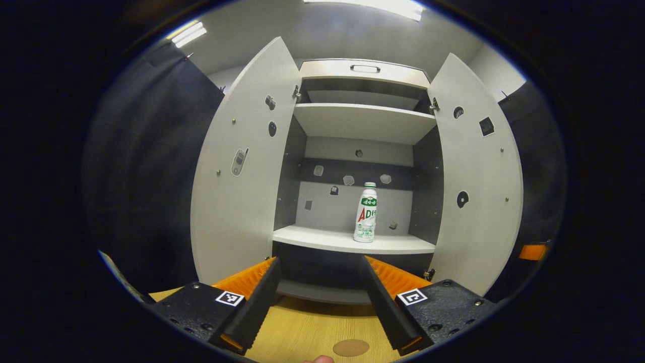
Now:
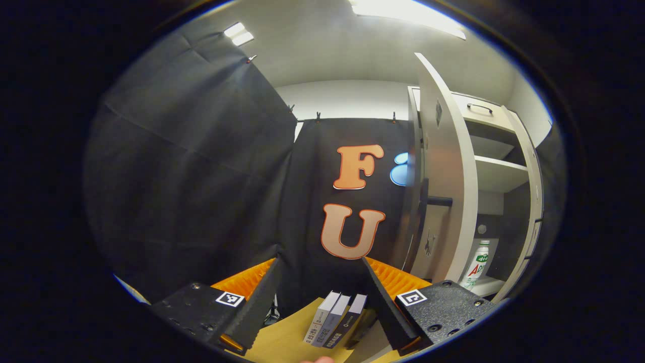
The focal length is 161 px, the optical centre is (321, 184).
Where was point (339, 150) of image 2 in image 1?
hidden
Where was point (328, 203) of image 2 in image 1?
hidden
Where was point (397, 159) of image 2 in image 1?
hidden
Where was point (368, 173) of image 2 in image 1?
hidden
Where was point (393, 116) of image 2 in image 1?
hidden
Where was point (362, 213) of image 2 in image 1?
hidden
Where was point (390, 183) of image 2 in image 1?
hidden
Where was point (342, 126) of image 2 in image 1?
hidden
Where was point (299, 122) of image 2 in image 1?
hidden
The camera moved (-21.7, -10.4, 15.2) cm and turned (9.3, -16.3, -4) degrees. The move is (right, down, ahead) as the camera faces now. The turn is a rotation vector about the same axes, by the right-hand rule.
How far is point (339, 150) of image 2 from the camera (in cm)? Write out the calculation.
Same point in image 1: hidden, so can't triangulate
Depth by eye ≈ 94.6 cm
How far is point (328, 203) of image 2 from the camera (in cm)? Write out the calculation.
Same point in image 1: hidden, so can't triangulate
Depth by eye ≈ 85.0 cm
